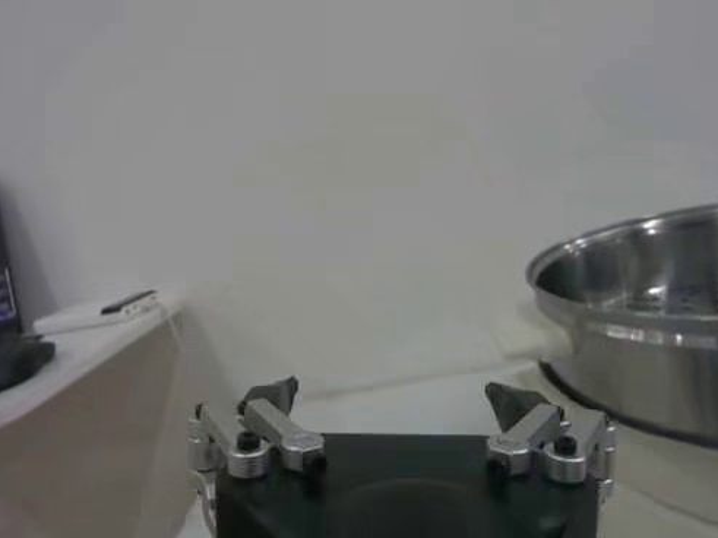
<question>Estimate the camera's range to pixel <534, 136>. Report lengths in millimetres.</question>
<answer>roughly 652 millimetres</answer>
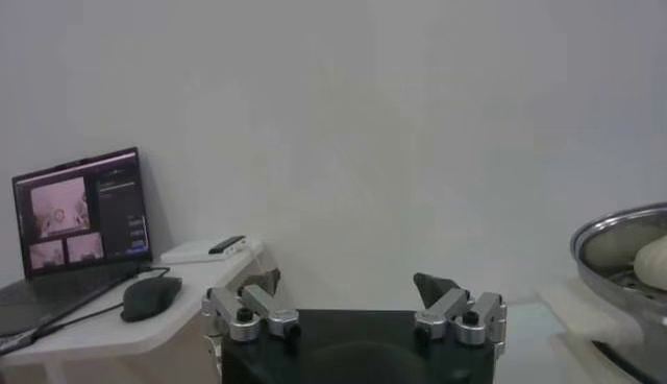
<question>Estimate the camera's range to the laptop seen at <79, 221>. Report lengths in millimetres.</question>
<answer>roughly 764 millimetres</answer>
